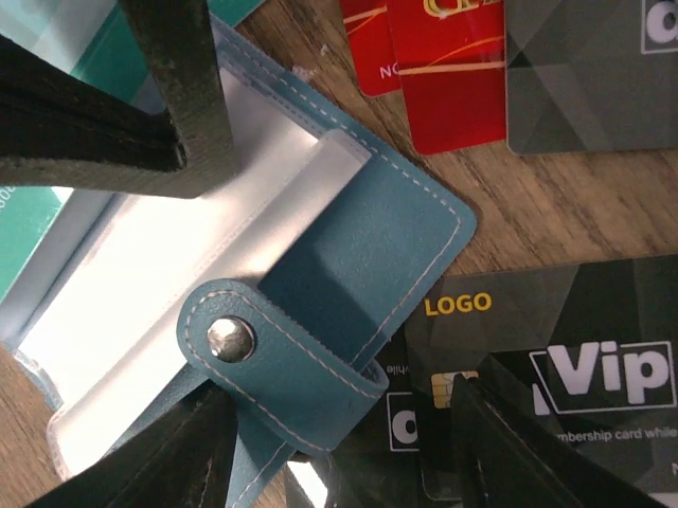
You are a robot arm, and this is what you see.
What lateral and vertical jog brings the TCP onto the line toward the card holder at <371, 230>?
(1) 0.6 cm right, 3.6 cm up
(2) 0.6 cm right, 3.6 cm down
-> 1
the silver snap at <229, 333> less than 6.4 cm from the end effector fingertips
(1) No
(2) Yes
-> 2
How long is a straight line from the fingertips to the black VIP credit card at <575, 341>?
(1) 5.5 cm
(2) 8.0 cm
(3) 2.6 cm
(4) 3.8 cm
-> 1
Depth reading at the card holder at <371, 230>?
(1) 9.6 cm
(2) 6.5 cm
-> 1
